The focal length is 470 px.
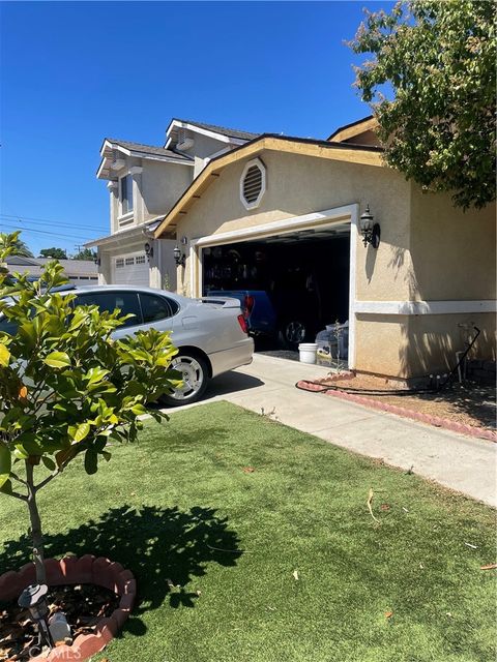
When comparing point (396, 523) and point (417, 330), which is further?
point (417, 330)

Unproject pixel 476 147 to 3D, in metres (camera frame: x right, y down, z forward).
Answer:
(2.40, -1.93, 4.93)

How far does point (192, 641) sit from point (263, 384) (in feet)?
18.7

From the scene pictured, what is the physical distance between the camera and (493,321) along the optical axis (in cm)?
845

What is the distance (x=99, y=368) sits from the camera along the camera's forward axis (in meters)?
2.12

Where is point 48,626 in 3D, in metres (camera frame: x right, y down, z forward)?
(-0.90, 1.34, 2.12)

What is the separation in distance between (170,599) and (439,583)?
1.46m

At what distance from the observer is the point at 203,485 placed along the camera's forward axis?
12.8 feet

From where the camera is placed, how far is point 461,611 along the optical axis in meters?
2.34

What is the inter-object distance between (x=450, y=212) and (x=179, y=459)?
5.73m

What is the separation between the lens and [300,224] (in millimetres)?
8922

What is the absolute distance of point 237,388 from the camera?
7570mm

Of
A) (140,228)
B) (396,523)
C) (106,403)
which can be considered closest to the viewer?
(106,403)

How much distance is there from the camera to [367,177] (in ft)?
24.5

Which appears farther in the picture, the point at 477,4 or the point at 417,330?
the point at 417,330

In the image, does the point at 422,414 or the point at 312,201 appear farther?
the point at 312,201

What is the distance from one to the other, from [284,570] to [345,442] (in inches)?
95.2

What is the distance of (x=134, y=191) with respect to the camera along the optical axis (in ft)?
58.0

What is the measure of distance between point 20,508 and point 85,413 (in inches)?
89.4

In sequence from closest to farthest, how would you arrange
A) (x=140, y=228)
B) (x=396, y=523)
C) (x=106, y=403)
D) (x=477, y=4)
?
(x=106, y=403) → (x=396, y=523) → (x=477, y=4) → (x=140, y=228)

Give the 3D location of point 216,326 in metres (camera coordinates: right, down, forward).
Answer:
(-0.48, -0.07, 7.07)

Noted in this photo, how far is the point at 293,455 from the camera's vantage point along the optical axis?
15.0 ft

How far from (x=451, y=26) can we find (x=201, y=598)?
5401 mm
